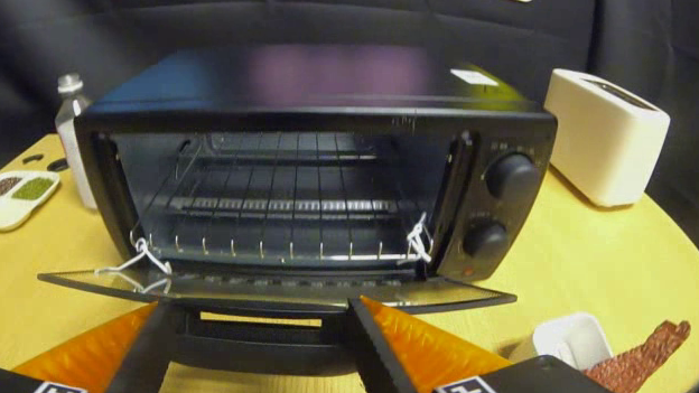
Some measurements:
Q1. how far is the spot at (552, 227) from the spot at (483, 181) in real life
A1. 23.9 centimetres

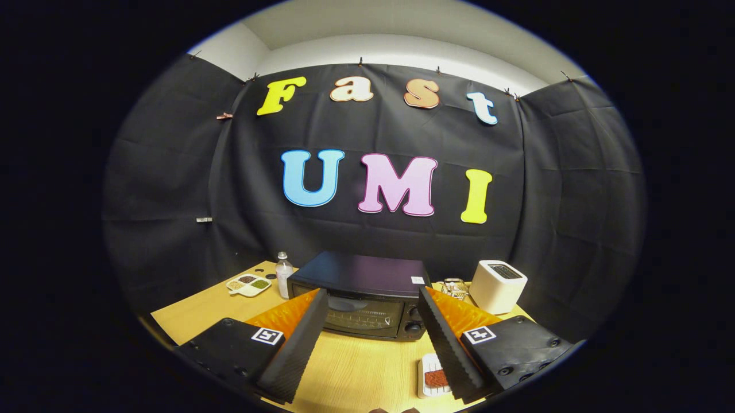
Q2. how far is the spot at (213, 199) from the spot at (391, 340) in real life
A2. 116.4 centimetres

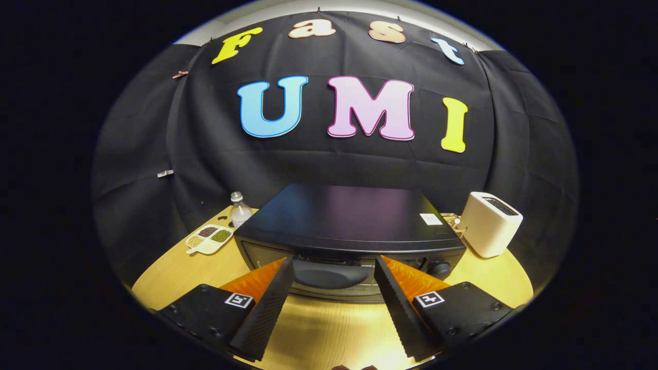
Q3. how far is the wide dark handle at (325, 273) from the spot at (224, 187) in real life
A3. 75.6 centimetres

